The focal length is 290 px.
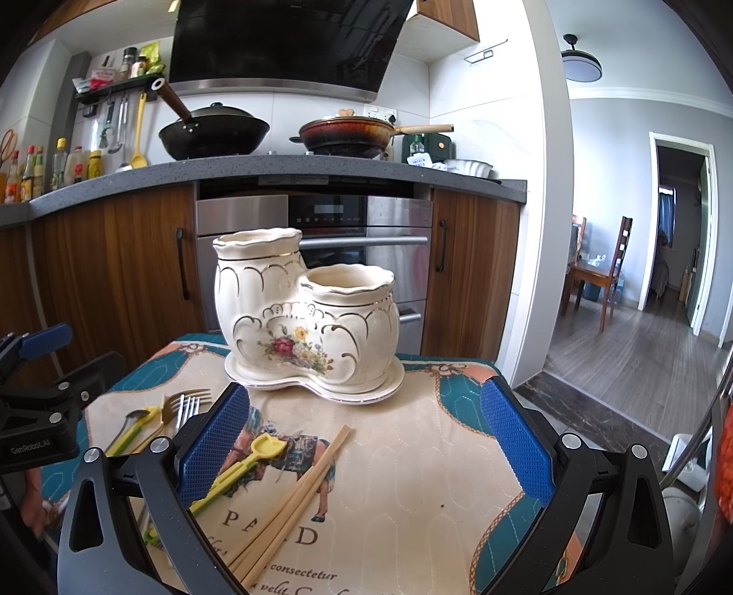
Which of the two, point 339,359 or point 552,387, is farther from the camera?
point 552,387

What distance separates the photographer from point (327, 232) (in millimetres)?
631

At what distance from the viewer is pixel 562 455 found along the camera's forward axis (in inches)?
2.20

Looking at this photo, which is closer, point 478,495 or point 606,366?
point 478,495

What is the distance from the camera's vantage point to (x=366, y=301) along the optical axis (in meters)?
0.214

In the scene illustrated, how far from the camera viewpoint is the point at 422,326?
84.4 centimetres

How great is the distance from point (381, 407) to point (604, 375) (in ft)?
5.007

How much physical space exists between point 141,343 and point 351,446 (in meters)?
0.573

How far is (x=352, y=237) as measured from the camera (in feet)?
2.171

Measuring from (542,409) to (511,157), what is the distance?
39.20 inches

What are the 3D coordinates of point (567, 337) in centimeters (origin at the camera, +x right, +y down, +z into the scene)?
(131.4, 25.4, 151.6)

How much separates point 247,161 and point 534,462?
0.595m

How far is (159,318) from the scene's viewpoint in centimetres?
49.9

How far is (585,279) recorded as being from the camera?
174.3 cm

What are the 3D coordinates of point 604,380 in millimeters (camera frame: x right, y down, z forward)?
(1226, 419, 1038)

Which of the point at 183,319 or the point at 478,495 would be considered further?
the point at 183,319

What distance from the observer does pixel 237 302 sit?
0.710ft
